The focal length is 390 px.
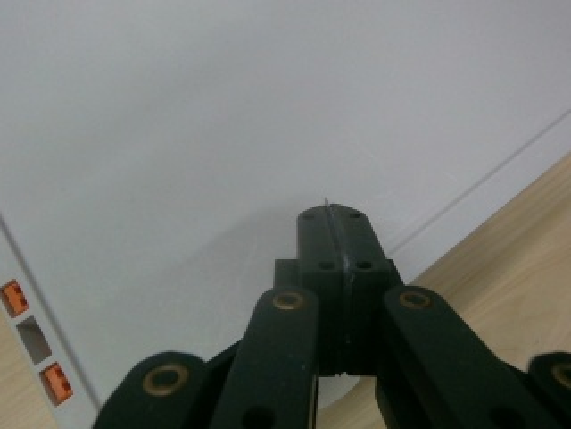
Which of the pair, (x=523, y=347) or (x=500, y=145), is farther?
(x=523, y=347)

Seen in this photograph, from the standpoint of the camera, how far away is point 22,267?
0.369ft

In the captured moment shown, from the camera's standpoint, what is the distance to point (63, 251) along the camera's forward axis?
11.7 cm

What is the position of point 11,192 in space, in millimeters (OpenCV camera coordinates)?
(-87, -7, 123)

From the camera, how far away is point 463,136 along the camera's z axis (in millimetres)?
133

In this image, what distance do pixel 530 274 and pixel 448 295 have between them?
0.211 ft

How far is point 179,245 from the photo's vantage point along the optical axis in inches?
4.84

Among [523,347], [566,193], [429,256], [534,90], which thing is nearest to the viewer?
[429,256]

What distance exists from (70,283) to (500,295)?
270mm

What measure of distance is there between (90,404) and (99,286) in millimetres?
32

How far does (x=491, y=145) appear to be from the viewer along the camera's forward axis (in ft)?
0.425

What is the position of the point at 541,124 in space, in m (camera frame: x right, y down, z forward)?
(0.089, -0.031, 0.132)

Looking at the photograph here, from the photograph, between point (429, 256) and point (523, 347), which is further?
point (523, 347)

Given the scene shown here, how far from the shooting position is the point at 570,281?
27.4 centimetres

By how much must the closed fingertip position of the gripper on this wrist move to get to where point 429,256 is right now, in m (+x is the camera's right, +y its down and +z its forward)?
(0.030, 0.006, 0.001)

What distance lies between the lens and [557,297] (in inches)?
10.65

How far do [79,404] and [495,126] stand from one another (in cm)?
15.3

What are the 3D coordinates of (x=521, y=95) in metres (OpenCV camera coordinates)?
(0.086, -0.043, 0.138)

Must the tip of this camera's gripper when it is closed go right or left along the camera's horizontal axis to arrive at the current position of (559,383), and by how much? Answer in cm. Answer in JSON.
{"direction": "right", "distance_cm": 2.6}

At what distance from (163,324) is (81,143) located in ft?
0.226

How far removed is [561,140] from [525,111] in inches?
0.62

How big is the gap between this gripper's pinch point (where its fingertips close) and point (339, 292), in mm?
38

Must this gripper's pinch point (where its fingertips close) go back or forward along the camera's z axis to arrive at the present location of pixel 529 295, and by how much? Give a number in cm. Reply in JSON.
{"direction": "forward", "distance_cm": 15.9}

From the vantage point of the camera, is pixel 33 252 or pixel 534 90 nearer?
pixel 33 252

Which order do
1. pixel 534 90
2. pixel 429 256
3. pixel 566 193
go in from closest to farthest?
pixel 429 256 < pixel 534 90 < pixel 566 193

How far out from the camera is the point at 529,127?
0.432 ft

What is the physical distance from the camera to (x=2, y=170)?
12.5cm
